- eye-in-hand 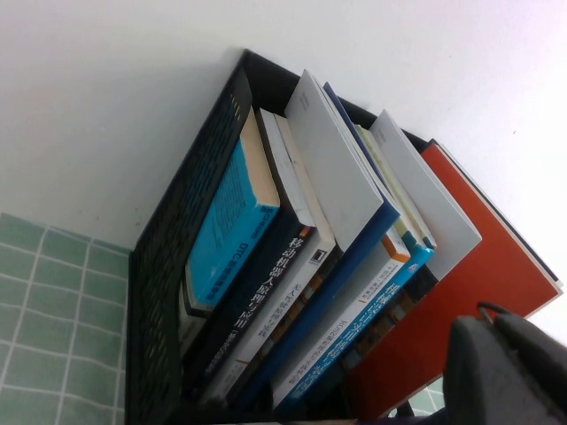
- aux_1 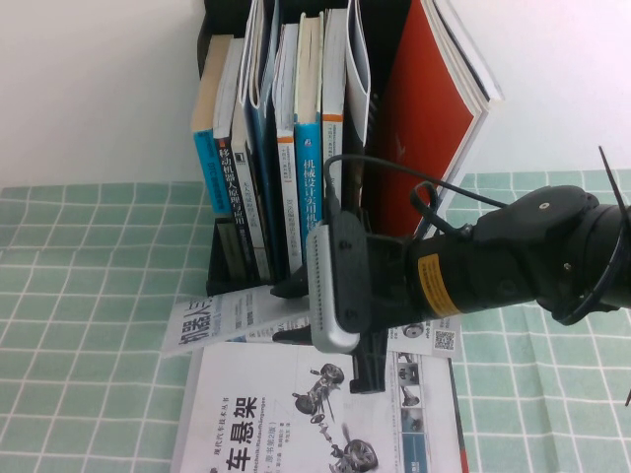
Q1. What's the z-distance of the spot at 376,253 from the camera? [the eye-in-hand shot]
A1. Around 0.393 m.

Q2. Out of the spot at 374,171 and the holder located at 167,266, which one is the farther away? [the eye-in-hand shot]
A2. The holder located at 167,266.

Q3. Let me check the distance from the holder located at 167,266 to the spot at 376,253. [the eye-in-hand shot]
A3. Around 0.235 m.

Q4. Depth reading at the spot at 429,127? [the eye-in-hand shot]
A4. Around 0.643 m.

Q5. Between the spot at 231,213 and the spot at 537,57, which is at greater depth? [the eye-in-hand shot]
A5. The spot at 537,57.

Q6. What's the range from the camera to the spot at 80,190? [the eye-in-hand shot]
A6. Around 0.607 m.

